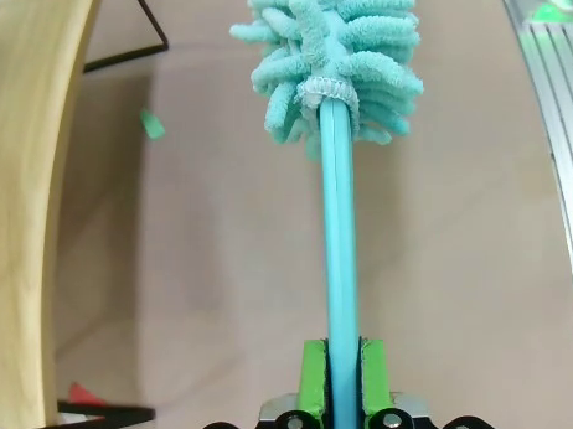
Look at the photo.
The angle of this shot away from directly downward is 20 degrees.
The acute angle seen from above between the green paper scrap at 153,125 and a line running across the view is 58 degrees.
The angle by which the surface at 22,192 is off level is 0 degrees.
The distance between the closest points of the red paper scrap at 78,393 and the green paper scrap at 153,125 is 0.263 metres.
